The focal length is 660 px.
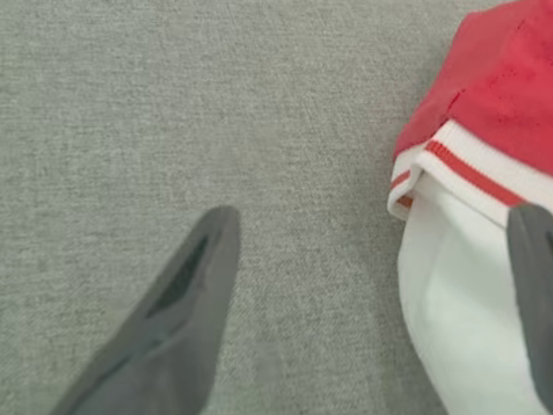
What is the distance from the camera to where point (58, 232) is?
18.0cm

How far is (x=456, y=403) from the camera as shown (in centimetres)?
15.0

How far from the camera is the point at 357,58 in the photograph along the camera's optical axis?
258 millimetres

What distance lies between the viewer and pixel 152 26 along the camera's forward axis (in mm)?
241

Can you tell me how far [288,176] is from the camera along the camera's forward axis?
0.209 m

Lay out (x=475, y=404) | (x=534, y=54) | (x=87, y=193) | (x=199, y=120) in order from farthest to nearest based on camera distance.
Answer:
(x=199, y=120) → (x=87, y=193) → (x=534, y=54) → (x=475, y=404)

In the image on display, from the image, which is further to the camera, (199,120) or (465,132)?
(199,120)

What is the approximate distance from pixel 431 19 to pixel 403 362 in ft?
0.579

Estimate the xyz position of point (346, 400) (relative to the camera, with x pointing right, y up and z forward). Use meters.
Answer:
(0.019, -0.051, 0.170)

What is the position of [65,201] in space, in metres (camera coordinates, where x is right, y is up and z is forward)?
(-0.056, 0.002, 0.187)

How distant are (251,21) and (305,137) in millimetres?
64

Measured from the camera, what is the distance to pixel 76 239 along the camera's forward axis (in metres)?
0.180

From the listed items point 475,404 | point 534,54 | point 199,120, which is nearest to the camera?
point 475,404

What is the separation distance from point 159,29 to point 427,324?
146mm

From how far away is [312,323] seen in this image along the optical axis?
7.11 inches

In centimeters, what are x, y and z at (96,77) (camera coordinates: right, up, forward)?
(-5.7, 4.2, 21.8)

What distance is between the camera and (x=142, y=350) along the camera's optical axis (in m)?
0.082

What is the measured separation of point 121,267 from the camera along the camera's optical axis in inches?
7.01

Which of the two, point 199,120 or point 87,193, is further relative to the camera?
point 199,120

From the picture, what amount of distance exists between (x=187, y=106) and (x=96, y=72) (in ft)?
0.101

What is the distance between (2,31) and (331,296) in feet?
0.448

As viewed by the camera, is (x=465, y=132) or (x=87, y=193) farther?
(x=87, y=193)

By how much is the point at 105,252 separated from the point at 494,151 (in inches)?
4.10
